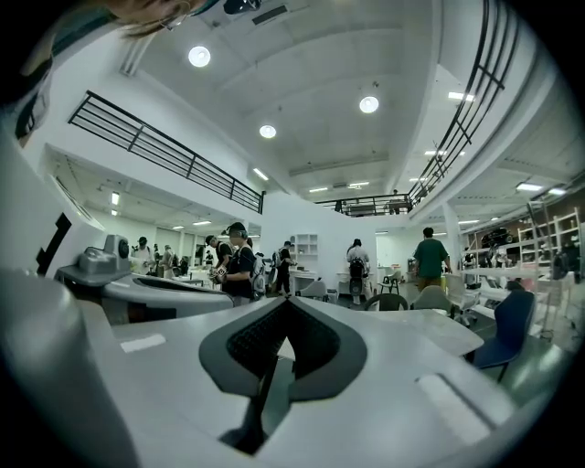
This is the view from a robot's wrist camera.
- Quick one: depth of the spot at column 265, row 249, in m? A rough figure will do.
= 4.8
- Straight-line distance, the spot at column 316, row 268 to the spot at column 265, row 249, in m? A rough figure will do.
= 1.9
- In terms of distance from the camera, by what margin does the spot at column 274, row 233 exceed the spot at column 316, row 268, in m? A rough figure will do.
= 0.9
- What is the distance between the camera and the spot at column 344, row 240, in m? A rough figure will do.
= 3.8
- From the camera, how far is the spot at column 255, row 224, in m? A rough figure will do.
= 5.0
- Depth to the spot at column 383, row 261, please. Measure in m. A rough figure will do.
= 5.1
